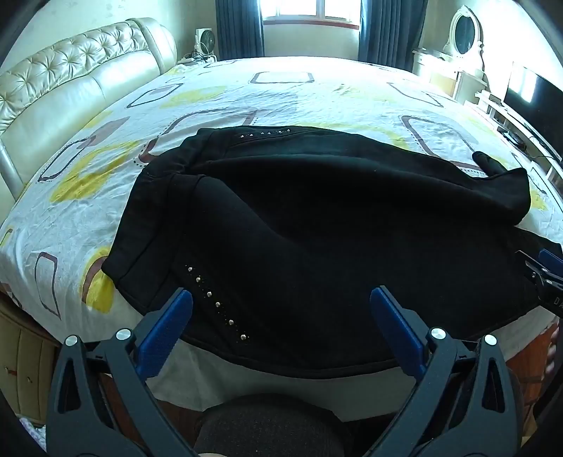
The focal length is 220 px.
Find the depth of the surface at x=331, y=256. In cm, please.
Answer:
about 19.1 cm
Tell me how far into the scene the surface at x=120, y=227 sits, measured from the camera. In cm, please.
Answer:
about 21.1 cm
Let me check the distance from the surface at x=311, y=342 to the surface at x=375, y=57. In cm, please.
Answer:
about 334.8 cm
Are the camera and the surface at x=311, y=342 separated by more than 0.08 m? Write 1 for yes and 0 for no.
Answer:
1
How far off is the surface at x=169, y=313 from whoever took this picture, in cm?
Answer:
about 8.1 cm
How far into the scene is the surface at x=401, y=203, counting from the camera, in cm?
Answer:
about 22.8 cm
